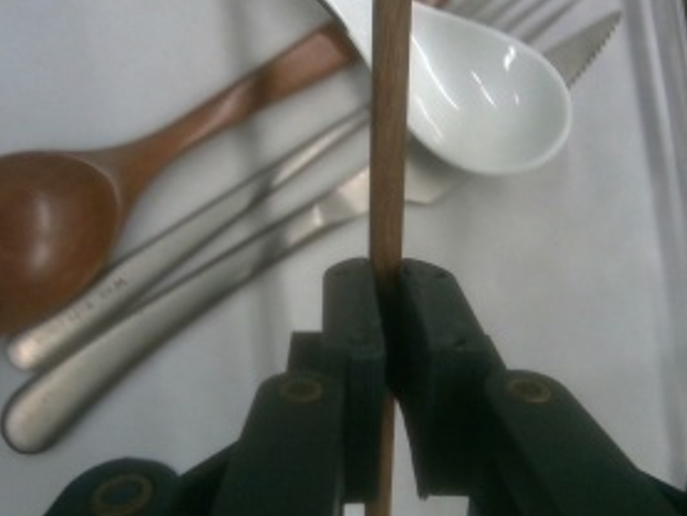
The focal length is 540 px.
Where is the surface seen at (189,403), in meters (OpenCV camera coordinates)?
(-0.046, 0.043, 0.159)

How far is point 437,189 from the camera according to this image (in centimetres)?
17.1

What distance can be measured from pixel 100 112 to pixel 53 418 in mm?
87

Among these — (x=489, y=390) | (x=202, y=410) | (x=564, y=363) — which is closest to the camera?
(x=489, y=390)

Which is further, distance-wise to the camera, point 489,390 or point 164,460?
point 164,460

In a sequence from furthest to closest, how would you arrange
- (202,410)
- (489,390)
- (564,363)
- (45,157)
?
1. (564,363)
2. (202,410)
3. (45,157)
4. (489,390)

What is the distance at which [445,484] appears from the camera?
71mm

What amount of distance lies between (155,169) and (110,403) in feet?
0.224

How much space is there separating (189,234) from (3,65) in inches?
2.72

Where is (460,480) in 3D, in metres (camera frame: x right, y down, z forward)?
(0.015, 0.029, 0.071)

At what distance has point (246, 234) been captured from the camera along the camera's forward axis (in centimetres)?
15.9

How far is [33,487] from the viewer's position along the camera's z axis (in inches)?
5.91

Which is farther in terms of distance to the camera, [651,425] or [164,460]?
[651,425]

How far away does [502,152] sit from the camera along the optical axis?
153mm

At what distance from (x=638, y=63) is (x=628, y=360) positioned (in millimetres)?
103

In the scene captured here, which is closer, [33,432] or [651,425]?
[33,432]

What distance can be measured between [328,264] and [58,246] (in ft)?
0.246

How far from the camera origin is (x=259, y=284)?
162mm

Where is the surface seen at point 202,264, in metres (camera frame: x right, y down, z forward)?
(-0.041, 0.002, 0.156)

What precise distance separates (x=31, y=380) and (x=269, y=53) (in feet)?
0.381

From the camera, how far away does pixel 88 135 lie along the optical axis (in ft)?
0.502

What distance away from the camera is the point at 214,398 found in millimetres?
160

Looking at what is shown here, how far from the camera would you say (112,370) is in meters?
0.150
